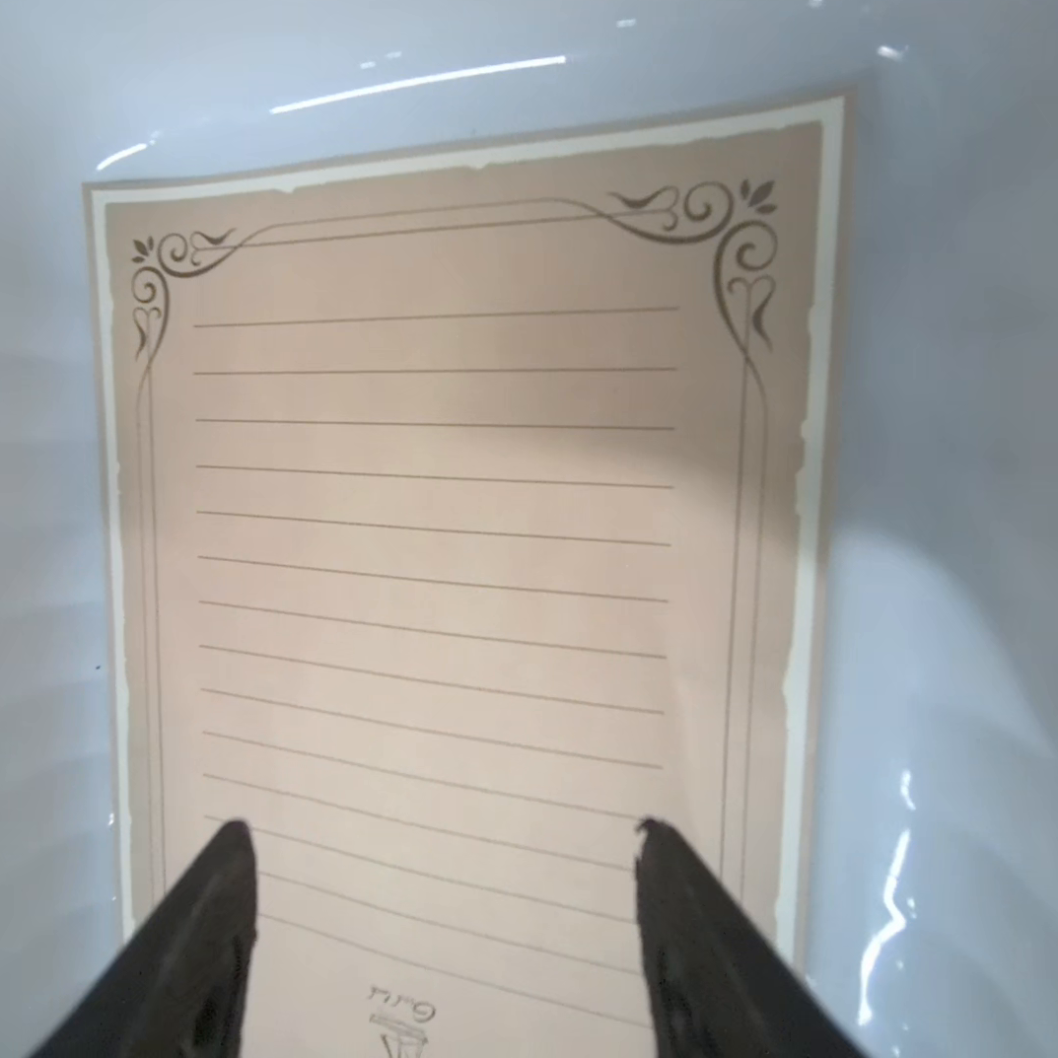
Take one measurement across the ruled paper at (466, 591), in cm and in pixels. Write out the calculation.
Real size ≈ 18.3 cm
Edge pixels: (116, 611), (817, 572)
Apparent size = √((817 - 116)² + (611 - 572)²) = 702 px
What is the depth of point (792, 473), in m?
0.132
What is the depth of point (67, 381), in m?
0.191
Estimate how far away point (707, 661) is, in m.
0.142
